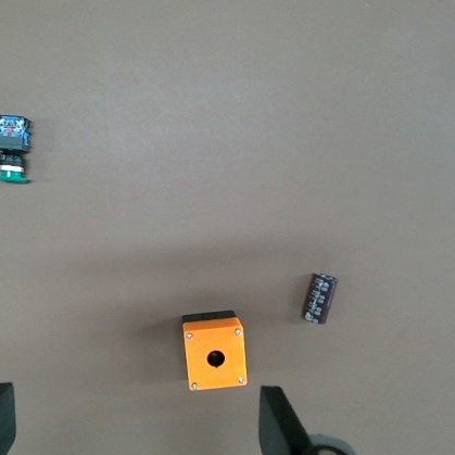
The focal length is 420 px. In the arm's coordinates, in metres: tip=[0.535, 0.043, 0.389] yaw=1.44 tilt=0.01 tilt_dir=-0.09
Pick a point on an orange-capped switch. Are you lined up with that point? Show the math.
Orange-capped switch: at (213, 335)
Spot straight below the gripper: (157, 251)
Offset right in the image ≈ 0.067 m
Offset up in the image ≈ -0.094 m
Image right, in the arm's axes = (cos(yaw), sin(yaw)) = (cos(1.44), sin(1.44)) = (0.130, 0.991)
Image up, in the arm's axes = (-sin(yaw), cos(yaw)) = (-0.991, 0.130)
Move = offset right · image right + offset up · image up = 0.067 · (0.130, 0.991) + (-0.094) · (-0.991, 0.130) = (0.102, 0.054) m
Goal = tip + move = (0.535, 0.043) + (0.102, 0.054) = (0.637, 0.097) m
Length of the move = √(0.102² + 0.054²) = 0.115 m
Lined up (within 0.02 m)? 0.115 ≥ 0.02, so no
